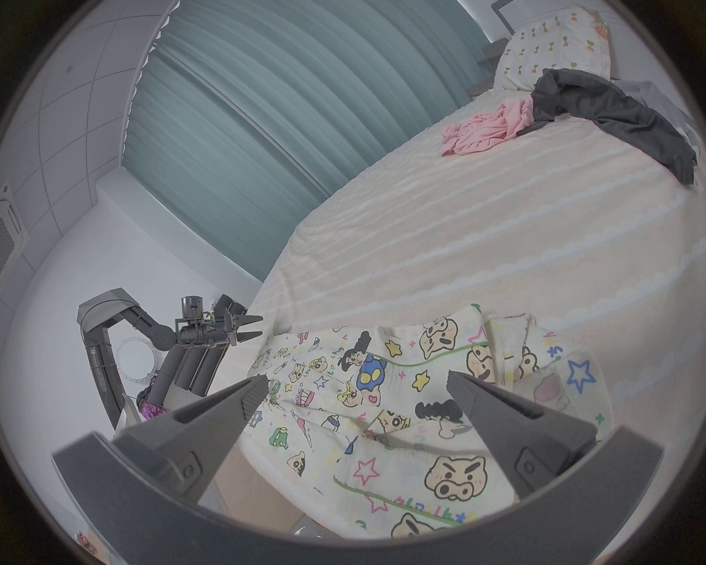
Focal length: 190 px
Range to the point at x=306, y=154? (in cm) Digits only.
129.0

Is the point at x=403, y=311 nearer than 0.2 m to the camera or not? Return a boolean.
False

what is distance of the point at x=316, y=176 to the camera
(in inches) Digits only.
55.9

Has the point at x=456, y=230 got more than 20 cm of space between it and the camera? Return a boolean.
True

